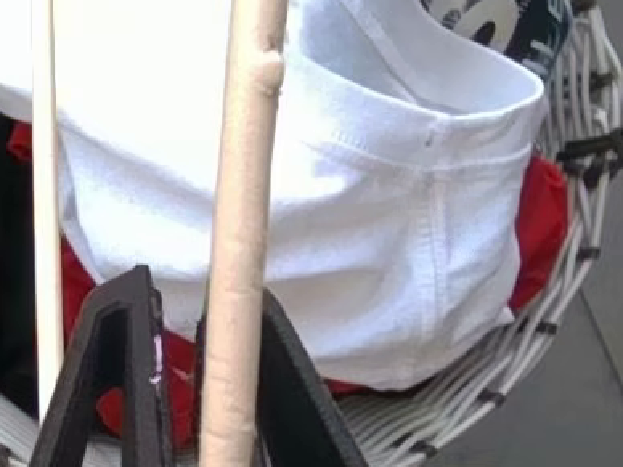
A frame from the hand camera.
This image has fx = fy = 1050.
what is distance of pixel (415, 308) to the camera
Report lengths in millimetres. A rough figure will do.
409 mm
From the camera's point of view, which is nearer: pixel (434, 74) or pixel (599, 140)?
Pixel (434, 74)
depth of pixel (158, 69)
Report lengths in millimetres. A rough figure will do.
366 mm
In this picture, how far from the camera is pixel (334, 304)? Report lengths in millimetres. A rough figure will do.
405 mm
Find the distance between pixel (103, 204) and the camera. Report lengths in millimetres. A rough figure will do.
377 mm
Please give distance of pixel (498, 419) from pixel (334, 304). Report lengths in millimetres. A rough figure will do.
554 mm
